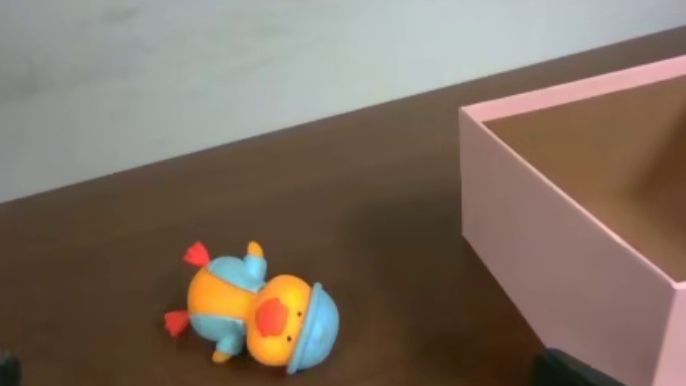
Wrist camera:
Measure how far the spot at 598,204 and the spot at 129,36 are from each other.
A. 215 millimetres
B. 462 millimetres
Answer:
B. 462 millimetres
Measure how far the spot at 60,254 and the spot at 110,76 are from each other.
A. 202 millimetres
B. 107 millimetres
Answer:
A. 202 millimetres
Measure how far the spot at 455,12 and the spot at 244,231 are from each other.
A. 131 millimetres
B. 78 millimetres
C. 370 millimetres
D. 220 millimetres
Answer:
C. 370 millimetres
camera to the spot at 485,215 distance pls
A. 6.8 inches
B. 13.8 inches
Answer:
B. 13.8 inches
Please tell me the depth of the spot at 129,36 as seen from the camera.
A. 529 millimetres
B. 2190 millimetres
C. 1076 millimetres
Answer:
A. 529 millimetres
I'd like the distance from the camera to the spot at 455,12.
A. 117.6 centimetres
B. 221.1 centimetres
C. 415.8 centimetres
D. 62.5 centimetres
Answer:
D. 62.5 centimetres
